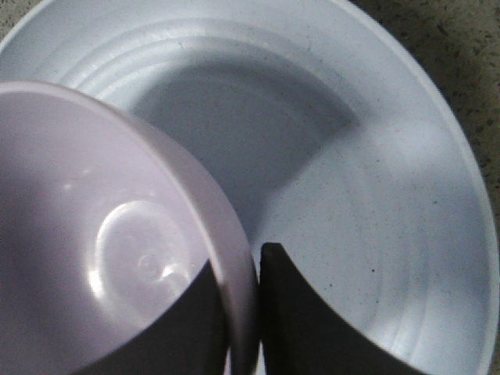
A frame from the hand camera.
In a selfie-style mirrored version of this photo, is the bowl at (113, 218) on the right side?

Yes.

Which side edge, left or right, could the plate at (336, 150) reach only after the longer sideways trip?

Left.

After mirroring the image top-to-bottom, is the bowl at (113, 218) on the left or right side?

Left.

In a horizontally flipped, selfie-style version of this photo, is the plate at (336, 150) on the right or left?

Left.

